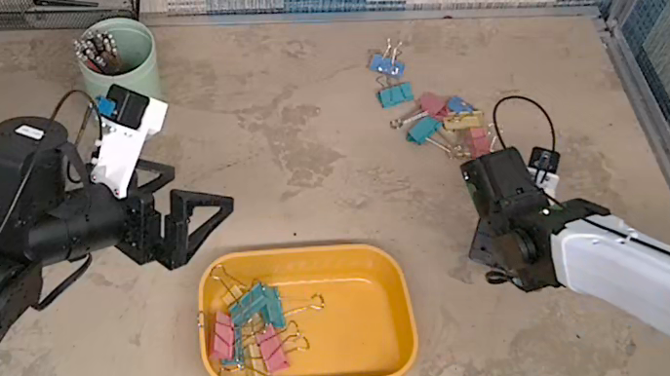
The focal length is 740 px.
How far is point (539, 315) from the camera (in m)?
0.907
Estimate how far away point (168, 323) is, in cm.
90.3
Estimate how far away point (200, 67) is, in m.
1.166
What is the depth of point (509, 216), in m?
0.730
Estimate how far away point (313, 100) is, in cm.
112.8
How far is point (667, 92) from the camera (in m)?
1.143
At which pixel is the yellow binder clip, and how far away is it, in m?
(256, 370), 0.847 m
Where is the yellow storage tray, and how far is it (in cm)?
(364, 333), 89.1 cm
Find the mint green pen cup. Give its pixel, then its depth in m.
(137, 71), 0.963 m
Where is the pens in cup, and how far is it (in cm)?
(98, 50), 95.4 cm
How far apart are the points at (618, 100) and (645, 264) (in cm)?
63.9
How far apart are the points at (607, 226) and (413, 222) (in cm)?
38.7
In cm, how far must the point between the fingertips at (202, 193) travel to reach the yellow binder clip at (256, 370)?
25.9
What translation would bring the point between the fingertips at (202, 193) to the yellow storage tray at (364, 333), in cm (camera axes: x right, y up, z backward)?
18.7, -19.3, -16.7
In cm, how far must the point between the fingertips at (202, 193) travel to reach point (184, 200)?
10.1
